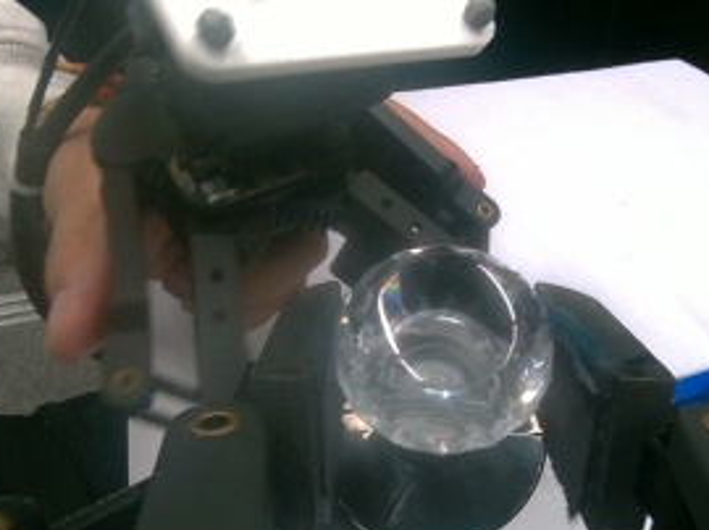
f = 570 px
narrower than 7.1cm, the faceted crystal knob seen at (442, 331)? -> Yes.
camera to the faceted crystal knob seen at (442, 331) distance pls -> Depth: 9.2cm.
